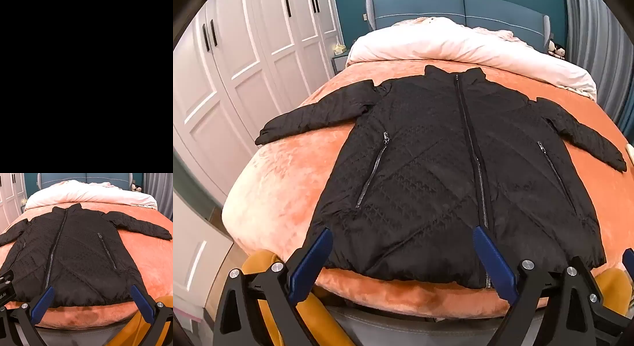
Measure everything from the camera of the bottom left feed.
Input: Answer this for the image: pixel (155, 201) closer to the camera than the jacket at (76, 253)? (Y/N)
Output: N.
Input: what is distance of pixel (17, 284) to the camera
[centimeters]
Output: 18.8cm.
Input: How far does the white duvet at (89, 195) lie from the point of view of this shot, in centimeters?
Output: 77.3cm.
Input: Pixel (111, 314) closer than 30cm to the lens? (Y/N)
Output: Y.
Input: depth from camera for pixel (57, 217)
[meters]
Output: 0.483m.
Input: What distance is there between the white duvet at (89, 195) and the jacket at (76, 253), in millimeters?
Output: 789mm.
